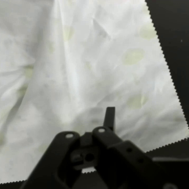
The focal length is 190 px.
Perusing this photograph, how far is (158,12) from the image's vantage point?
0.488 feet

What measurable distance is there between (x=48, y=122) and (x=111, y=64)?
0.079 meters

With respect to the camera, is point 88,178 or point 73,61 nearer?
point 73,61

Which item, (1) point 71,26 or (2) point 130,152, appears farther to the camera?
(1) point 71,26

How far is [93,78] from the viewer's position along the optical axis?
0.169 metres

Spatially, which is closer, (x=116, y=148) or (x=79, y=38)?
(x=116, y=148)

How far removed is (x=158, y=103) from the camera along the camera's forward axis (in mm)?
171

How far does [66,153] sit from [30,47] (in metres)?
0.102

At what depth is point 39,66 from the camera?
170mm

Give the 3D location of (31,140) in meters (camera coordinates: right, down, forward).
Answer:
(-0.059, 0.044, 0.194)

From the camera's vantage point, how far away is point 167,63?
16.0cm

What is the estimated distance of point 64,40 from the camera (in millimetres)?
161

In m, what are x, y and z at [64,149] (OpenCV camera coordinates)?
(-0.015, 0.028, 0.102)

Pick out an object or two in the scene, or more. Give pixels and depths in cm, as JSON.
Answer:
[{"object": "cloth", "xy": [101, 78], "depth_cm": 16.9}]

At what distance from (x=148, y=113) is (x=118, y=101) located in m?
0.031

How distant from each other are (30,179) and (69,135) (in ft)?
0.107

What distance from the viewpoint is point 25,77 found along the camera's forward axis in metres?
0.175

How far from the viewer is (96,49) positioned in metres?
0.162
